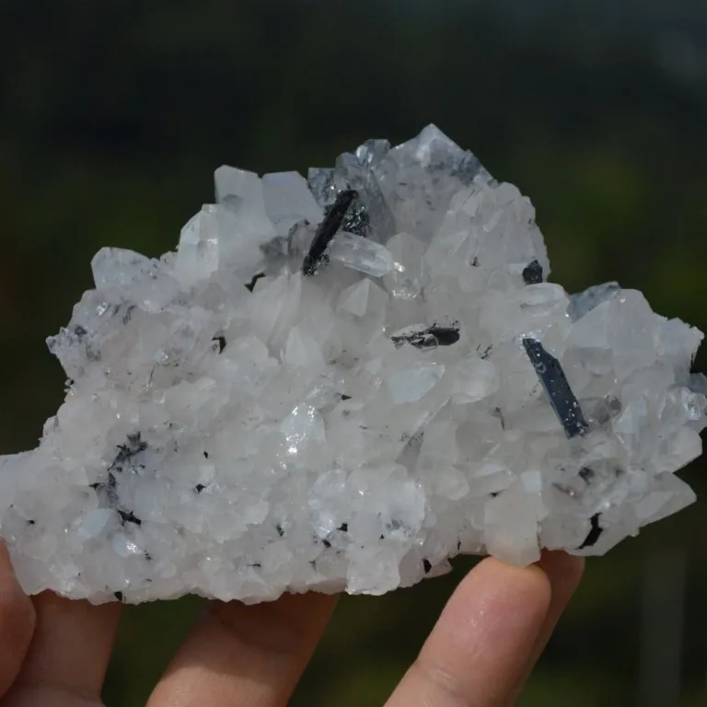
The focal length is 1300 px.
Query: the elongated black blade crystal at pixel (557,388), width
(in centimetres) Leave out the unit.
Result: 0.4
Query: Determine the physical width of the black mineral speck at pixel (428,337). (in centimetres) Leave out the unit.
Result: 0.4
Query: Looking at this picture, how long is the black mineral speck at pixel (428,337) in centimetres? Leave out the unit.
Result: 1.2
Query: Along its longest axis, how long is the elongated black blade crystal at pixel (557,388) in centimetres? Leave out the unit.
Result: 1.9
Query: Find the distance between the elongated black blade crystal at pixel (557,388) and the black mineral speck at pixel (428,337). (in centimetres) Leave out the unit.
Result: 2.5
